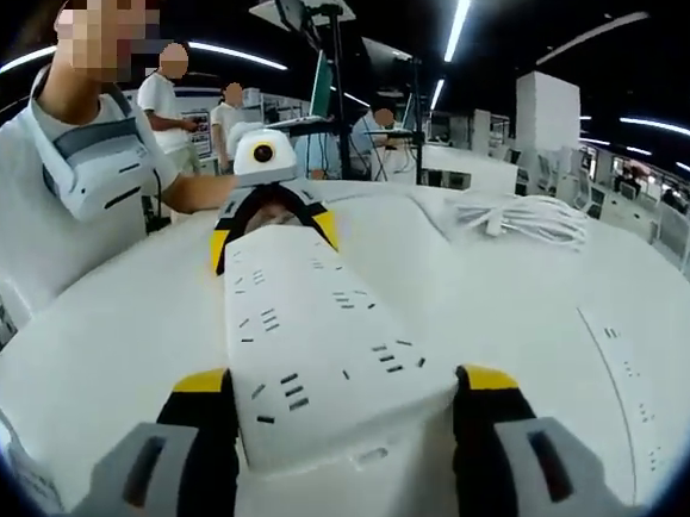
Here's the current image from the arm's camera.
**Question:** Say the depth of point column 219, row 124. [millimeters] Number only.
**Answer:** 2373

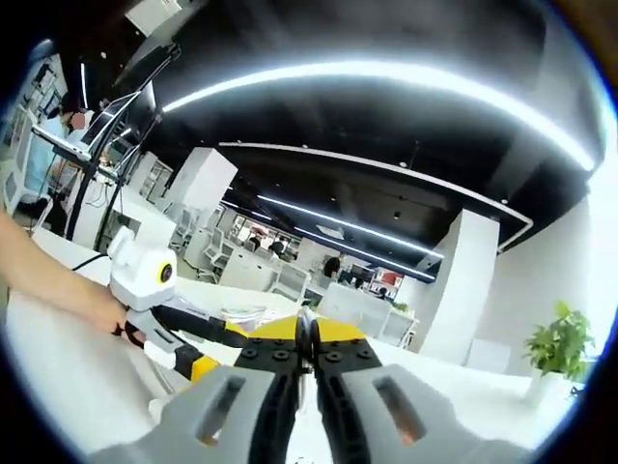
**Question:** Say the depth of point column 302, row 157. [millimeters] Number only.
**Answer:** 3645

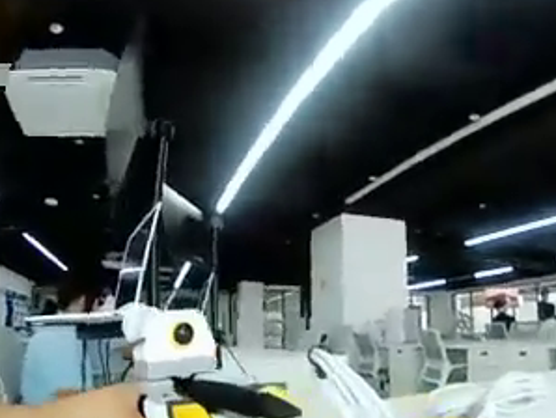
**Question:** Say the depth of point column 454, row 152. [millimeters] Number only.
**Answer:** 3801

